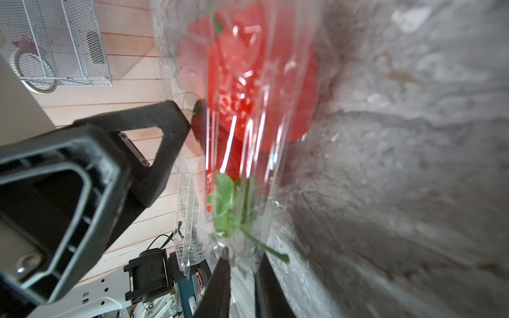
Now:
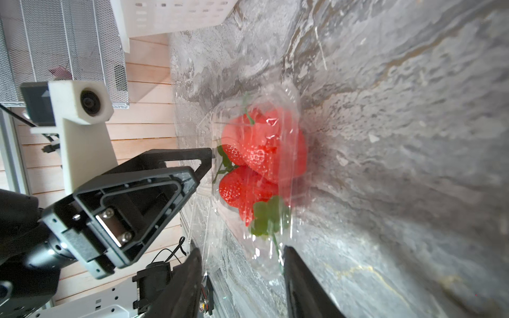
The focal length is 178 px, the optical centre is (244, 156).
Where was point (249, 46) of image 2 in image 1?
out of view
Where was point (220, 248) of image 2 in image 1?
[213, 231]
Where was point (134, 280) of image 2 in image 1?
[125, 269]
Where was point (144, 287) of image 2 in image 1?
[138, 277]
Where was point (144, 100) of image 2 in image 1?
[129, 76]
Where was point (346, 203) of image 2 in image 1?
[418, 120]
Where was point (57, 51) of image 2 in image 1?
[18, 19]
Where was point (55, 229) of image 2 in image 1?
out of view
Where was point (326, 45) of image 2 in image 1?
out of view
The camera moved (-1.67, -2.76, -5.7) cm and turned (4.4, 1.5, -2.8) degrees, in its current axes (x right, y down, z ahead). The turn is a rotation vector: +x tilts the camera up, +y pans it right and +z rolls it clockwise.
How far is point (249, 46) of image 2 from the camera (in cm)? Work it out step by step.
In image 1: out of view, so can't triangulate
Estimated depth ≈ 17.3 cm
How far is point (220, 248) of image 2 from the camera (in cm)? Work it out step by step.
In image 1: (213, 231)
Lens distortion: small, but non-square pixels can throw off triangulation
Estimated depth ≈ 31.1 cm
